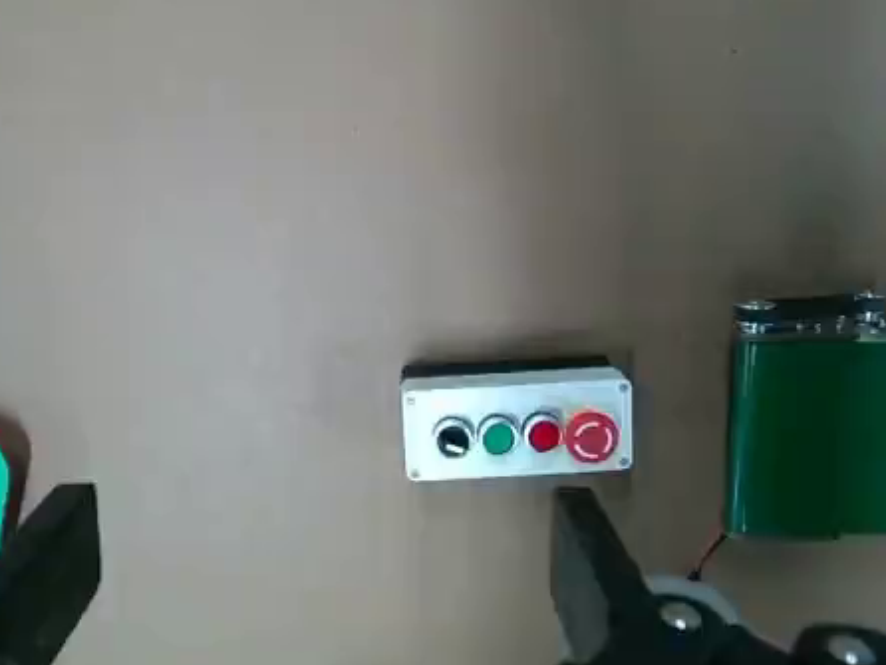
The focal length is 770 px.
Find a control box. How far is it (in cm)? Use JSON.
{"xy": [479, 421], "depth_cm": 57.2}
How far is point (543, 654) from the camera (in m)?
0.670
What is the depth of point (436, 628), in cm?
67.0
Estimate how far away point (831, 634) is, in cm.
9.2
